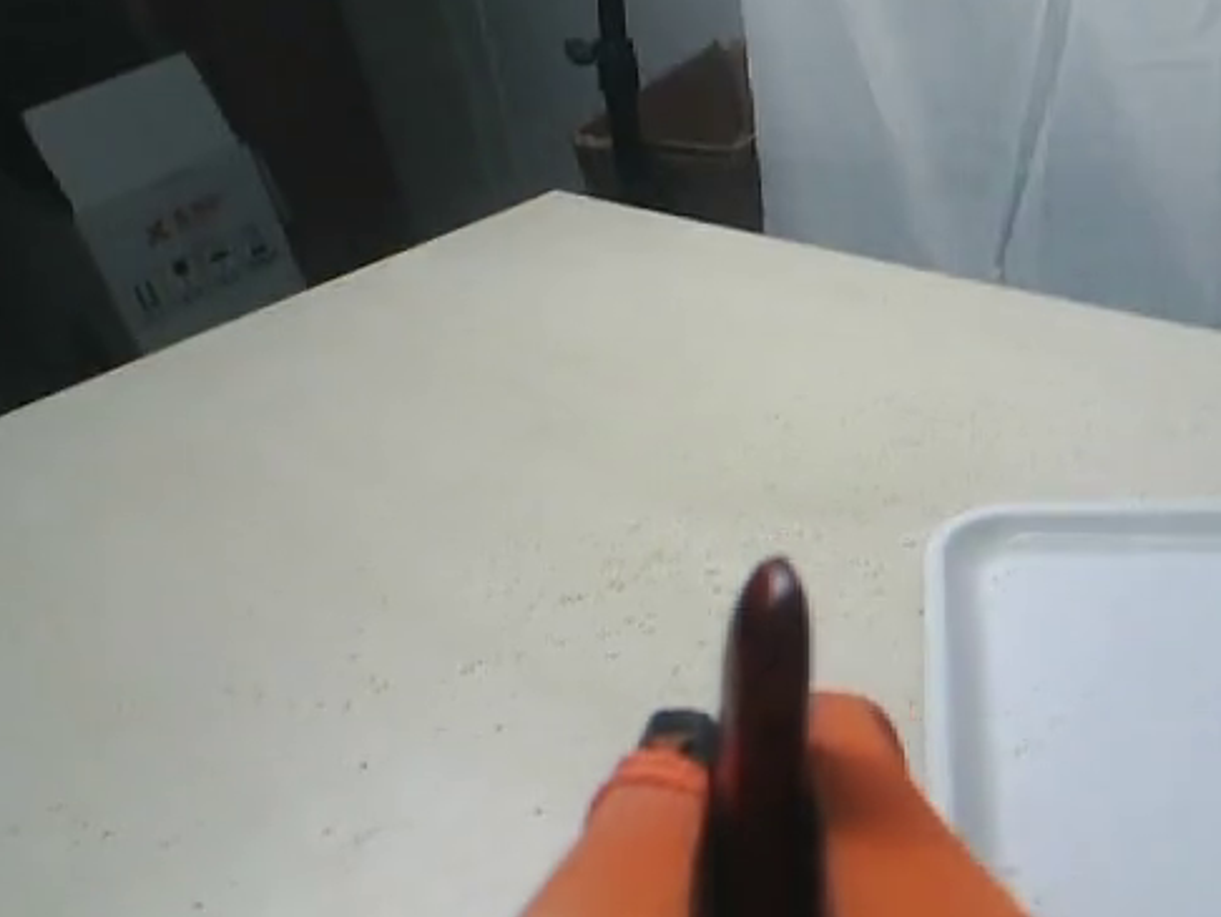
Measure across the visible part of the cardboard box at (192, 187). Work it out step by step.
Physical span ≈ 20.7 cm
Opposite edges: (83, 239), (256, 157)
Span in pixels = √((256 - 83)² + (239 - 157)²) = 191 px
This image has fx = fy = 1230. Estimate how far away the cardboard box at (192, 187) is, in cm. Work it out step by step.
Distance = focal length × physical span / span in pixels = 1230 × 20.7 / 191 = 133.3 cm
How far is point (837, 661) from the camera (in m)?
0.39
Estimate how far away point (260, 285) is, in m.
1.43
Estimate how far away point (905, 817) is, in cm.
9.4
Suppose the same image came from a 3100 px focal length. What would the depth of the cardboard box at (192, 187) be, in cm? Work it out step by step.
Distance = focal length × physical span / span in pixels = 3100 × 20.7 / 191 = 336.0 cm
